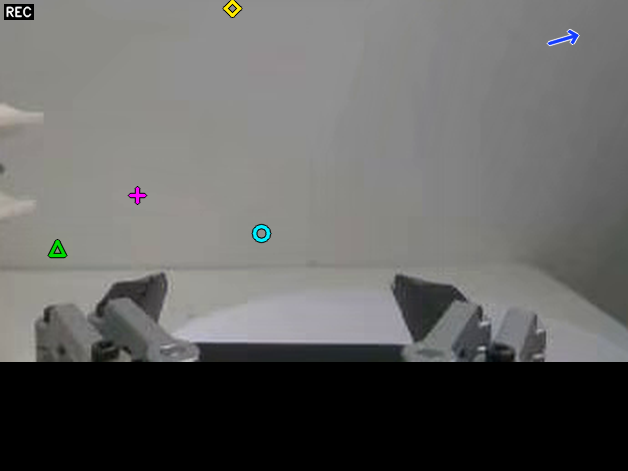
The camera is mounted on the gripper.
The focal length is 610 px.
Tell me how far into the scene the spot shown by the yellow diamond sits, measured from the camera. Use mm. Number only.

672

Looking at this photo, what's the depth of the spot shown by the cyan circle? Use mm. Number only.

717

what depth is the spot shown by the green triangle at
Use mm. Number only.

701

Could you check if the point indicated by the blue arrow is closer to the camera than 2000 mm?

yes

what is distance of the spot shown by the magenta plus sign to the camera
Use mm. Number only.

699

